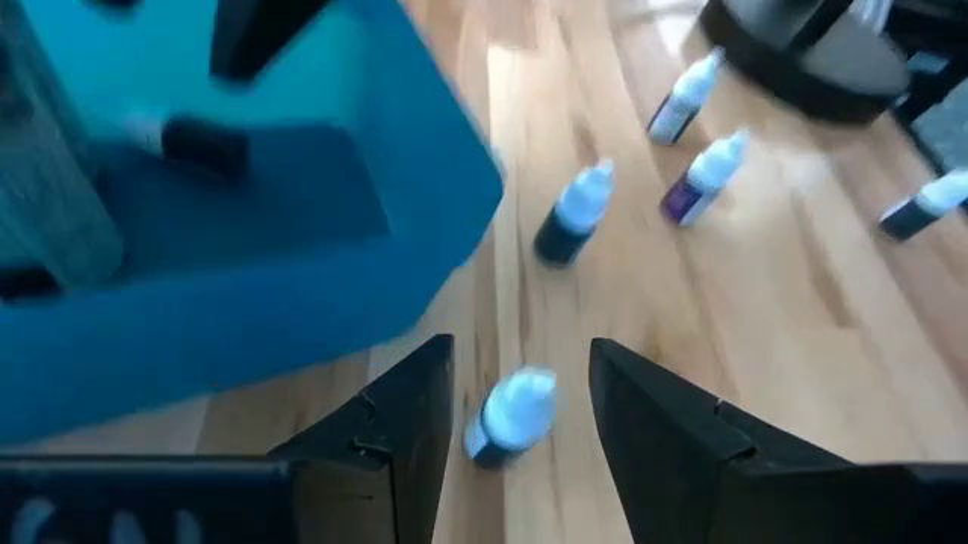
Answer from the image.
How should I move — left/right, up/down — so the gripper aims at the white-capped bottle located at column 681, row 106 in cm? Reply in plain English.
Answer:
Move 8.9 centimetres right and 5.2 centimetres up to align with the white-capped bottle located at column 681, row 106.
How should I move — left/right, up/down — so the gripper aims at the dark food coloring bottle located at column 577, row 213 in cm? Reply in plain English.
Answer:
Move 2.2 centimetres right and 1.6 centimetres up to align with the dark food coloring bottle located at column 577, row 213.
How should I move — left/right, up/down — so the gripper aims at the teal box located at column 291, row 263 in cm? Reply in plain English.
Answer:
Move 5.3 centimetres left and 2.1 centimetres up to align with the teal box.
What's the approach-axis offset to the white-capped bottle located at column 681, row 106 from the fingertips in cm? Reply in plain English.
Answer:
Roughly 17.0 centimetres ahead of the tips.
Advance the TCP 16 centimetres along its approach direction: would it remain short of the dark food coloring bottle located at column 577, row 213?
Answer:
no
